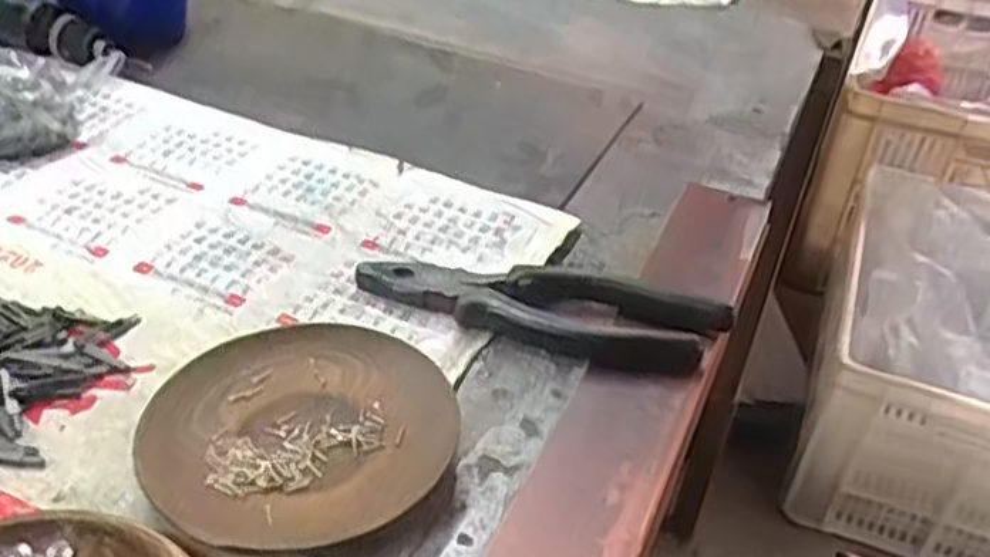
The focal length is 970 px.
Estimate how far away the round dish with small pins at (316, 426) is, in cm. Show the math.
Edges: (132, 440), (458, 440)
True span across the view ~ 12.5 cm
Span in pixels = 458 - 132 = 326 px
Distance = focal length * true span / span in pixels = 970 * 12.5 / 326 = 37.2 cm
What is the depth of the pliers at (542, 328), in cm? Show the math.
Edges: (357, 266), (718, 333)
True span across the view ~ 16.8 cm
Span in pixels = sqrt((718 - 357)**2 + (333 - 266)**2) = 367 px
Distance = focal length * true span / span in pixels = 970 * 16.8 / 367 = 44.4 cm
